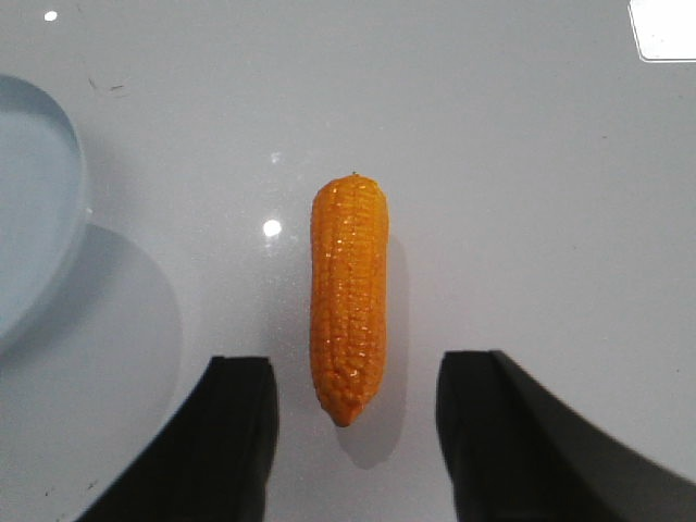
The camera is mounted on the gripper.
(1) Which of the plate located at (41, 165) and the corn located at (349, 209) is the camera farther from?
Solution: The plate.
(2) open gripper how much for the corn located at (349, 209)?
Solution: Approx. 3.8 centimeters.
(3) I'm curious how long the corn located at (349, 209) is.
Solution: Approx. 13.4 centimeters.
